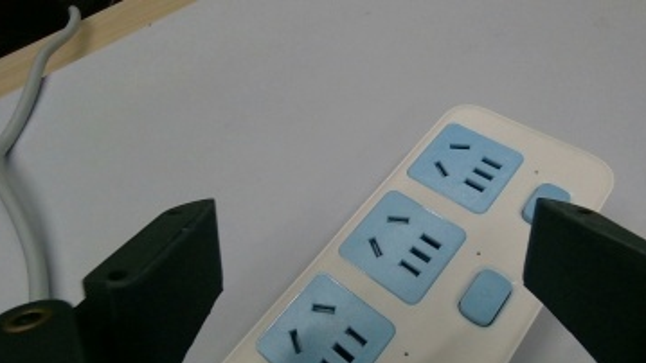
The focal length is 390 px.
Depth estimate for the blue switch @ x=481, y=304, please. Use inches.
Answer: 4.9 inches, roughly.
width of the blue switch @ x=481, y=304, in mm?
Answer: I'd put it at 11 millimetres.
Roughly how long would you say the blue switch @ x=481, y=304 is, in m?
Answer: Maybe 0.018 metres.
